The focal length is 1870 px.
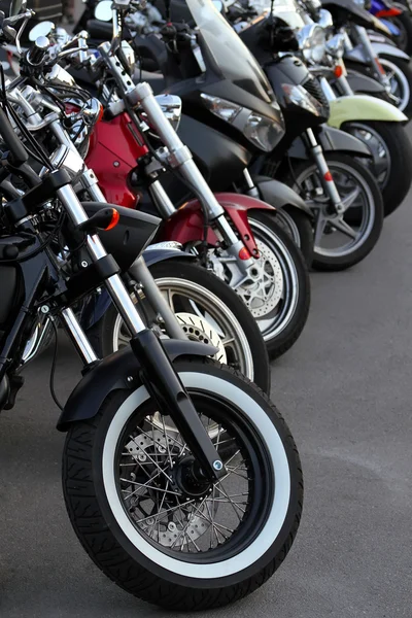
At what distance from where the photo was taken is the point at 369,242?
11.2 metres

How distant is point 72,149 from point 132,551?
5.10 feet

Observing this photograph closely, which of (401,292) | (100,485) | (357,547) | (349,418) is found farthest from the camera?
(401,292)

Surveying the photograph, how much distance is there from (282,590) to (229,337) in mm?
1612

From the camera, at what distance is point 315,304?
10419 mm

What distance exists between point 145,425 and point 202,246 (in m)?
2.60

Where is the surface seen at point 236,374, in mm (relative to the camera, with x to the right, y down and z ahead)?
(88, 189, 5403)

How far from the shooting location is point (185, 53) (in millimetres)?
9010

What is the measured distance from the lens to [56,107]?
6748 millimetres

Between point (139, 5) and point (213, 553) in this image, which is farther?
point (139, 5)

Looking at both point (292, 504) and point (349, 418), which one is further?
point (349, 418)

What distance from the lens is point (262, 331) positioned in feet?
28.7

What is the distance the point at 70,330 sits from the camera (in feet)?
17.7

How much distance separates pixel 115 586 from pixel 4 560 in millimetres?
482

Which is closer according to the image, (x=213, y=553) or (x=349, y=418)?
(x=213, y=553)

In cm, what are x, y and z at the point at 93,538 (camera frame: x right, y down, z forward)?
(-30, 62, 503)

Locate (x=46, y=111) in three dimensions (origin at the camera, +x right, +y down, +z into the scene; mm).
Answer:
(-587, -727, 6886)

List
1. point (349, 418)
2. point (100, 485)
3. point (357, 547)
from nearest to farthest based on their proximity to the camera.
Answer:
point (100, 485)
point (357, 547)
point (349, 418)

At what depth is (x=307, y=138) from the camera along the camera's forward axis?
10.6 m

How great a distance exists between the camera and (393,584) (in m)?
5.66

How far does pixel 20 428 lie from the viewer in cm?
766

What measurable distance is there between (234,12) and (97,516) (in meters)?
7.00

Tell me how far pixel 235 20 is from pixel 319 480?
5.35m
